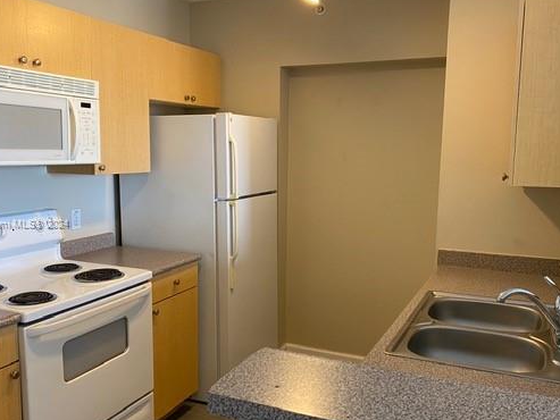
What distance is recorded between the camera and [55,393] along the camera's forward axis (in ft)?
7.05

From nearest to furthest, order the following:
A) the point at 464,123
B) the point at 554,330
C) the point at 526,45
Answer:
the point at 554,330 → the point at 526,45 → the point at 464,123

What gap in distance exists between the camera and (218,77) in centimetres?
380

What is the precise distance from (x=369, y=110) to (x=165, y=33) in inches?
58.3

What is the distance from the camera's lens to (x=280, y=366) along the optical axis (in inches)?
41.7

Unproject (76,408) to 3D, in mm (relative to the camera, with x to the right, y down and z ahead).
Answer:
(-864, 842, 2252)

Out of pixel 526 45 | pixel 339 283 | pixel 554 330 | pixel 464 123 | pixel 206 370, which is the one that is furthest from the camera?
pixel 339 283

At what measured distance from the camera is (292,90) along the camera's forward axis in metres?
3.91

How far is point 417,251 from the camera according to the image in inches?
145

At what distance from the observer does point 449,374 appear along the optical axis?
60.2 inches

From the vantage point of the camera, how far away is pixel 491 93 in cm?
274

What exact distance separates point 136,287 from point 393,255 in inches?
74.0

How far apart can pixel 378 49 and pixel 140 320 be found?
2.19m

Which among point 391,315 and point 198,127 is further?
point 391,315

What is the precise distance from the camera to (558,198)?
2.66 m

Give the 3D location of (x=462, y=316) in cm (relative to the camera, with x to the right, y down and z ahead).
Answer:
(79, 46, 232)

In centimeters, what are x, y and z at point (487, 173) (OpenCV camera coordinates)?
(107, -19, 278)

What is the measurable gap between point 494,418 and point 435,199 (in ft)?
9.40

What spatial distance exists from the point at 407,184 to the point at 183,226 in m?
1.53

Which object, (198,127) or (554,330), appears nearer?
(554,330)

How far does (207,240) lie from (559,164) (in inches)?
74.4

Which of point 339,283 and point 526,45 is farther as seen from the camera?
point 339,283

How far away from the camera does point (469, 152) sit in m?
2.81
